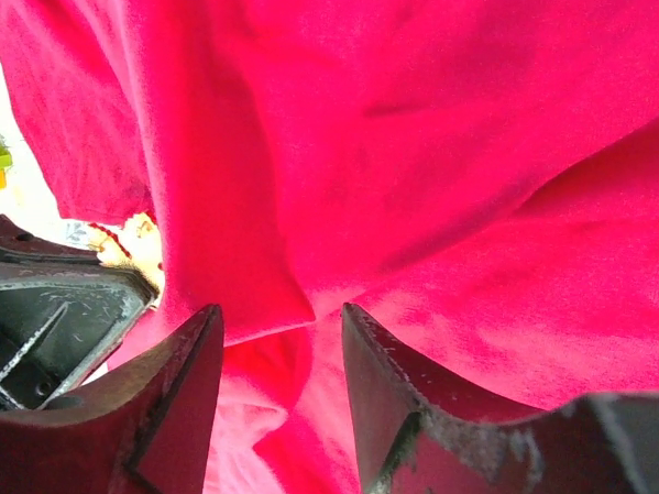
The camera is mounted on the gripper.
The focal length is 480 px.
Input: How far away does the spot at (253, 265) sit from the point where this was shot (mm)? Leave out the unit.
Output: 175
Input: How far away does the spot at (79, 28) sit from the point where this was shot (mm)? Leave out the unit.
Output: 228
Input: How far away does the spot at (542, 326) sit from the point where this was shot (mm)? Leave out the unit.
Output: 152
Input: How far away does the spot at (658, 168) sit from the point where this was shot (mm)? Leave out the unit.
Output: 119
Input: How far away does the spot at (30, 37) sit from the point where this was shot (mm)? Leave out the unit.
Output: 253
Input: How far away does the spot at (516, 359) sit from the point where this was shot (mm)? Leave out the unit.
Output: 161
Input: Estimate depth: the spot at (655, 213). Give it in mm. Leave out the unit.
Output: 123
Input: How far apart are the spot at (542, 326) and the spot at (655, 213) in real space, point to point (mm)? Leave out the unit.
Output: 46
